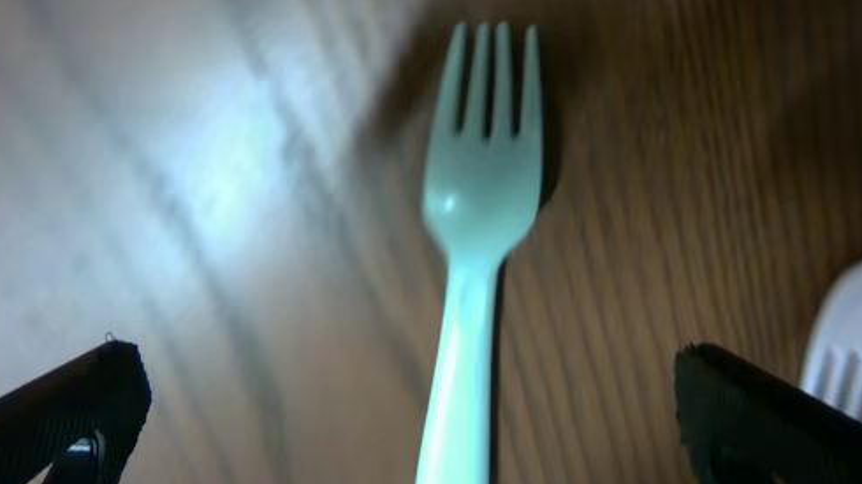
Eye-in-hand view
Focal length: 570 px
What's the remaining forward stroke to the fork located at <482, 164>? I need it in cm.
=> ~4.6 centimeters.
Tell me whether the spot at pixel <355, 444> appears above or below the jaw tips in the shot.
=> Below.
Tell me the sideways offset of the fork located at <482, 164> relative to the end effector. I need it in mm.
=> Right 19 millimeters.
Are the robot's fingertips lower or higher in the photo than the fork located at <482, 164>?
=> Lower.
